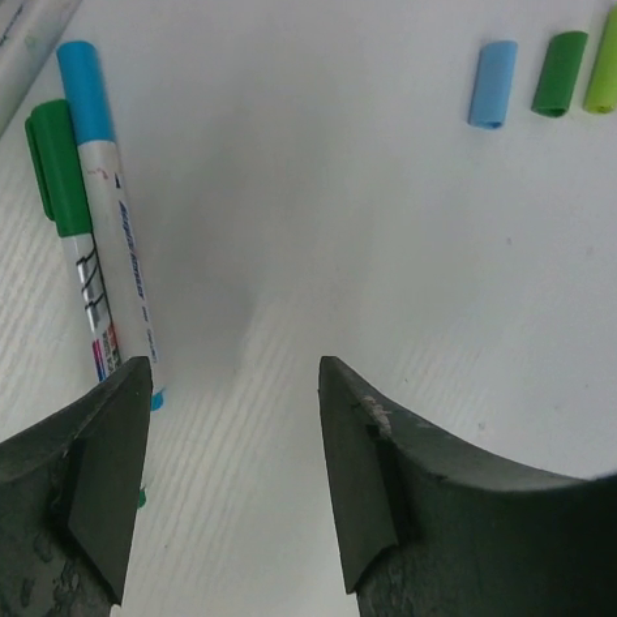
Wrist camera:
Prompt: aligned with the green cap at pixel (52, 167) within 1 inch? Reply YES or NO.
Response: NO

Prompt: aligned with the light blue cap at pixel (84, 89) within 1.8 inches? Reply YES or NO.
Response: NO

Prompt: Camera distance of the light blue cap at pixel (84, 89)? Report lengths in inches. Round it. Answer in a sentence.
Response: The image puts the light blue cap at pixel (84, 89) at a depth of 6 inches.

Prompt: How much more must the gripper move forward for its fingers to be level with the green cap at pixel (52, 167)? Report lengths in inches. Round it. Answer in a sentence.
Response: Moving straight along its axis, the tool tip reaches the level of the green cap at pixel (52, 167) after 2 inches.

